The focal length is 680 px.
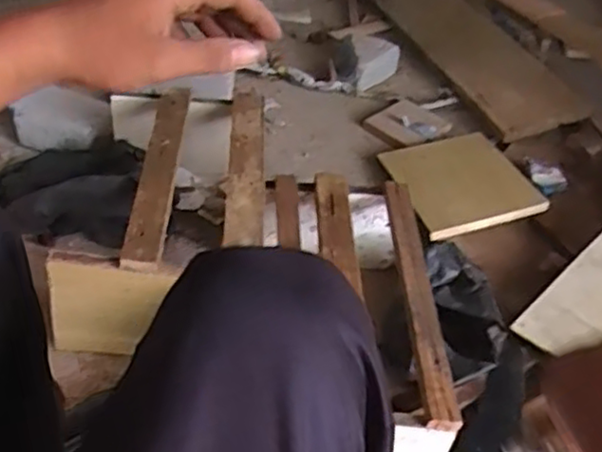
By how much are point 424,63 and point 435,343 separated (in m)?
0.86

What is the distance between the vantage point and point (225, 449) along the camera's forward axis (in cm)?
27.4

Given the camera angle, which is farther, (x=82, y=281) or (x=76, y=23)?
(x=82, y=281)

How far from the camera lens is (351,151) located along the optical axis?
1281mm

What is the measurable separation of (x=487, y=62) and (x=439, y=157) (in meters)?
0.42

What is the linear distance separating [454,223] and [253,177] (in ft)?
1.11

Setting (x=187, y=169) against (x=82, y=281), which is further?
(x=187, y=169)

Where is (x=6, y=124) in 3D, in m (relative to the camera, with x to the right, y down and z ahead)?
(-0.522, -0.178, 1.150)

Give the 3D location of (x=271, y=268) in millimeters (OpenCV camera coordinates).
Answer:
(-15, 20, 325)

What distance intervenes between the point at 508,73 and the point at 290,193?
2.379ft

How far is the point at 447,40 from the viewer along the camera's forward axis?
160.4cm

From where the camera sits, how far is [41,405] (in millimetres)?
480

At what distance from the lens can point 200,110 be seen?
3.509ft

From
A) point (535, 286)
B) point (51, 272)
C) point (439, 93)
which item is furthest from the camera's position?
point (439, 93)

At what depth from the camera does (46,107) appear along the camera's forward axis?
1169 mm

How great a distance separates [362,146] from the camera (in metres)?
1.29

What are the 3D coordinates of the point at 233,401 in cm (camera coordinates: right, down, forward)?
(-2.8, 6.9, 27.7)

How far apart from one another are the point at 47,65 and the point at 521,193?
0.91 m

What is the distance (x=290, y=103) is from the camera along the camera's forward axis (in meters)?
1.35

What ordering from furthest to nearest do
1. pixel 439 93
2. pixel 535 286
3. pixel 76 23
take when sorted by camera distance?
pixel 439 93 > pixel 535 286 > pixel 76 23

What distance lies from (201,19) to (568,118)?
109.0 cm

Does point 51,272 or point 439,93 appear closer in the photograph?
point 51,272

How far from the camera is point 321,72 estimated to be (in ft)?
4.77
